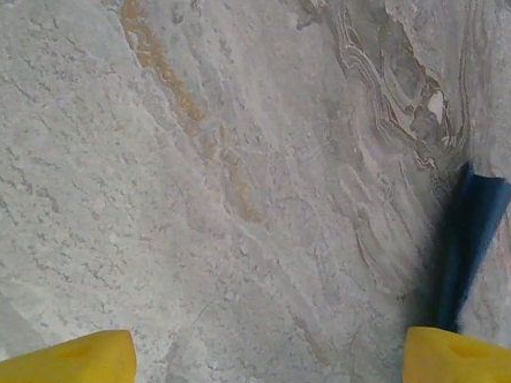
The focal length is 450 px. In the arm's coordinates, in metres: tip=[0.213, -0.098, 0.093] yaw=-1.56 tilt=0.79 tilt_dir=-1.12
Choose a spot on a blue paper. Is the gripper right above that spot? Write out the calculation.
Blue paper: at (470, 231)
Spot straight below the gripper: (100, 261)
Offset right in the image ≈ 0.249 m
Offset up in the image ≈ -0.028 m (measured parallel to the ground, though from here the point appears above the landing spot)
Image right, in the arm's axes = (cos(yaw), sin(yaw)) = (cos(-1.56), sin(-1.56)) = (0.011, -1.000)
Image up, in the arm's axes = (-sin(yaw), cos(yaw)) = (1.000, 0.011)
Move = offset right × image right + offset up × image up = 0.249 × (0.011, -1.000) + (-0.028) × (1.000, 0.011) = (-0.025, -0.249) m
New position = tip + move = (0.213, -0.098) + (-0.025, -0.249) = (0.188, -0.347) m
Length of the move = √((-0.025)² + (-0.249)²) = 0.250 m
Lined up (within 0.02 m)? 0.250 ≥ 0.02, so no
